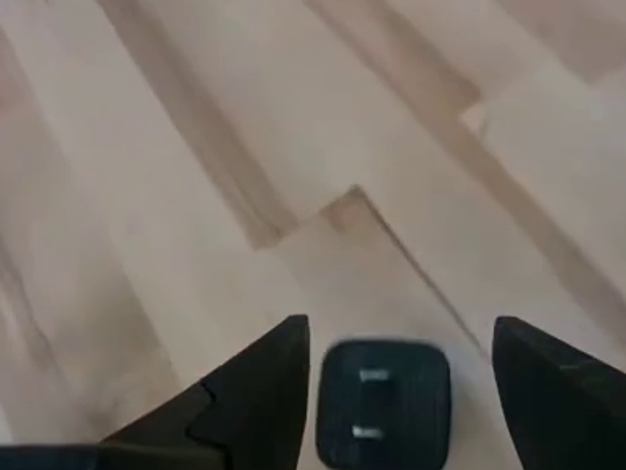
Looking at this photo, what's the depth of pixel [483, 414]?
A) 43.3 cm B) 30.7 cm C) 21.8 cm D) 15.5 cm
D

How far off is pixel [202, 99] from whoever took this picture?
A) 79.2 cm B) 22.0 cm C) 41.7 cm
B

Is pixel [591, 91] more distant from the camera than 42 cm?
A) Yes B) No
B

Could you estimate how far pixel [79, 272] is from the camera?
A) 6.5 cm B) 20.5 cm C) 11.6 cm
B

How far is pixel [2, 343] from where the picture was taken?
A) 7.3 cm B) 12.2 cm C) 20.3 cm D) 33.7 cm
C

What's the camera's distance to pixel [247, 25]?
A) 13.6 cm B) 8.0 cm C) 22.9 cm
C

Not the pixel distance, the real one: how far is pixel [2, 343] from pixel [247, 25]?
A) 16.0 cm B) 25.5 cm
A

distance pixel [79, 272] and pixel [591, 91]
A) 10.2 cm B) 39.7 cm C) 20.1 cm
C

